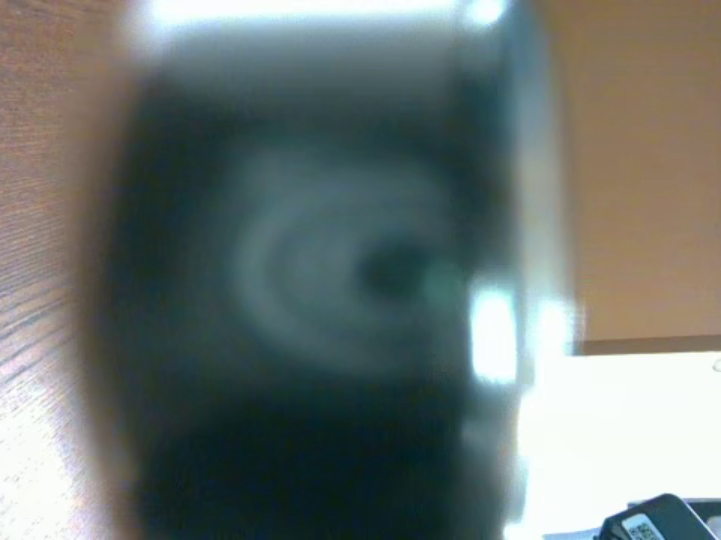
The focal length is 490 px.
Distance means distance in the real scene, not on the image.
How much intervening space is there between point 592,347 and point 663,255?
215 millimetres

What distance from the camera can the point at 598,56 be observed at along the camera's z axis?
74.9 cm

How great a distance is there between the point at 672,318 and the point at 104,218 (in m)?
0.944

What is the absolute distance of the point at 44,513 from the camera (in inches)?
9.71

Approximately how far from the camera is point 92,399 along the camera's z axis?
0.281 meters

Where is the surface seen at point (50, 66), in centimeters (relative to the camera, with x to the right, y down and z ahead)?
(-17.0, -11.2, 28.2)

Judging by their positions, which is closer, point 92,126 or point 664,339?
point 92,126

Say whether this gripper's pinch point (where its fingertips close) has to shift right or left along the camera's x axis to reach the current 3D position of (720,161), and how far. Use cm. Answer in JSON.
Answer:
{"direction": "right", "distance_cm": 59.7}

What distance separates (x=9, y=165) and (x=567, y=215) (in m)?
0.794

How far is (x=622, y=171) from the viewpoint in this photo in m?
0.797

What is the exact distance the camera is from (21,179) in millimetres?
256

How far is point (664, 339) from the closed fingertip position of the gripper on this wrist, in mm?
983

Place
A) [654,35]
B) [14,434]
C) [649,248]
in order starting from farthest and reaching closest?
[649,248] > [654,35] > [14,434]

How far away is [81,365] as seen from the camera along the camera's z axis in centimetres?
27.9

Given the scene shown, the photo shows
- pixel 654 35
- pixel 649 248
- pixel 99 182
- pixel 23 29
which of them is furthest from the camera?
pixel 649 248

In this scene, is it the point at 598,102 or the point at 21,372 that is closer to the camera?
the point at 21,372

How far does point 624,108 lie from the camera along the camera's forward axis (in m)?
0.766

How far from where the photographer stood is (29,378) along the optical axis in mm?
248

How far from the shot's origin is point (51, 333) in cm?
26.3

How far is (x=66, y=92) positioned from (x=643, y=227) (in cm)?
85.3

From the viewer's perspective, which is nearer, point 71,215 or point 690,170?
point 71,215

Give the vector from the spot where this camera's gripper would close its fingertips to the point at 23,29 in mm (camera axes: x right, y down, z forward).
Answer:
(-181, -159, 172)

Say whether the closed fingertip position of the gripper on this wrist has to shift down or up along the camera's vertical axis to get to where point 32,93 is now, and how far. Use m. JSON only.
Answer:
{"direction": "up", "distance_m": 0.126}

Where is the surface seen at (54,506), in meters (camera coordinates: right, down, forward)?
(-0.150, 0.117, 0.253)

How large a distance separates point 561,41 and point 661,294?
489 mm

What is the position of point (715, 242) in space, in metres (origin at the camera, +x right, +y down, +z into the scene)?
(0.631, -0.050, 0.809)
